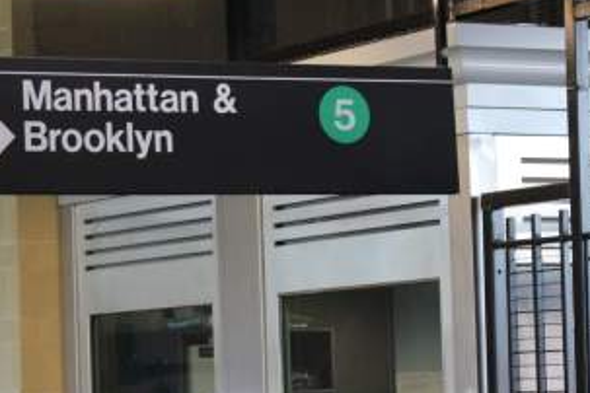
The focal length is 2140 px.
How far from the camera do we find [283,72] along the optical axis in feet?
17.4

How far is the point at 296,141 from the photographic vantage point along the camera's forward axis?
529cm

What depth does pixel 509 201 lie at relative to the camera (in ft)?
20.7

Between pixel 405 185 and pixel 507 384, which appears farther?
pixel 507 384

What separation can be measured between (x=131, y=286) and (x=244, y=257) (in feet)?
2.80

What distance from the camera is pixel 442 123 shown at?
18.0ft

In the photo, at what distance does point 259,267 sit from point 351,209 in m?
0.61

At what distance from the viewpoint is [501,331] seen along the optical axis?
6556mm

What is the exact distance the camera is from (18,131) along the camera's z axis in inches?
196

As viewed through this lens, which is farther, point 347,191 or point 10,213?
point 10,213

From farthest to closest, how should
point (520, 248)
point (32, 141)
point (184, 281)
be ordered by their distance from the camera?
point (184, 281) → point (520, 248) → point (32, 141)

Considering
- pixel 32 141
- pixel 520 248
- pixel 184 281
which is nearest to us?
pixel 32 141

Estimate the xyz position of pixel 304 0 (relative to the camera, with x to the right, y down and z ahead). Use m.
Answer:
(0.04, -0.83, 9.11)

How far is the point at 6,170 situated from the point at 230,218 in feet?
9.58

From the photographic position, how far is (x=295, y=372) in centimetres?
756

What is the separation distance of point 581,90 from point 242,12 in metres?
3.30

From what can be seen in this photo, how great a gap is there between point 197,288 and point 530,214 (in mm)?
1795

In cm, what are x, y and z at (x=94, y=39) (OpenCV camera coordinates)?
(-84, -65, 889)

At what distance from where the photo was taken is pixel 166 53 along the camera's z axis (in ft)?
29.4

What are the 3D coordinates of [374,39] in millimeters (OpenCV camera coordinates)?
(266, -523, 7140)

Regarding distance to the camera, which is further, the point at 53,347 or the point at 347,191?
the point at 53,347

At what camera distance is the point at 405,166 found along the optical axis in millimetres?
5429

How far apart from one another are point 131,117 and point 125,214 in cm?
341
